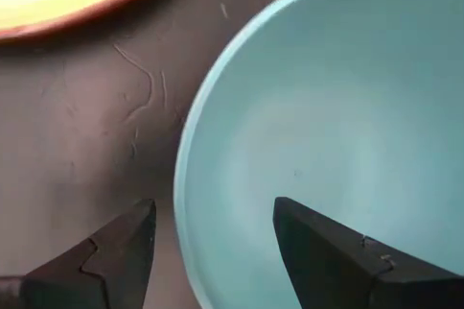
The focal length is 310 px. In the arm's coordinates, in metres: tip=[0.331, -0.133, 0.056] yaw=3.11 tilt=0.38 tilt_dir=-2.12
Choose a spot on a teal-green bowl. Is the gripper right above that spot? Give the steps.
Teal-green bowl: pixel (341, 118)
Spot straight below the gripper: (187, 192)
Gap right in the picture ≈ 0.075 m
Gap up in the picture ≈ 0.039 m
Picture right, in the arm's axes = (cos(yaw), sin(yaw)) = (cos(3.11), sin(3.11)) = (-1.000, 0.032)
Picture up, in the arm's axes = (-sin(yaw), cos(yaw)) = (-0.032, -1.000)
Move = gap right * picture right + gap up * picture up = 0.075 * (-1.000, 0.032) + 0.039 * (-0.032, -1.000) = (-0.076, -0.037) m
Goal = tip + move = (0.331, -0.133) + (-0.076, -0.037) = (0.255, -0.170) m
Distance to move = sqrt((-0.076)^2 + (-0.037)^2) = 0.085 m
Lined up (within 0.02 m)? 0.085 >= 0.02, so no
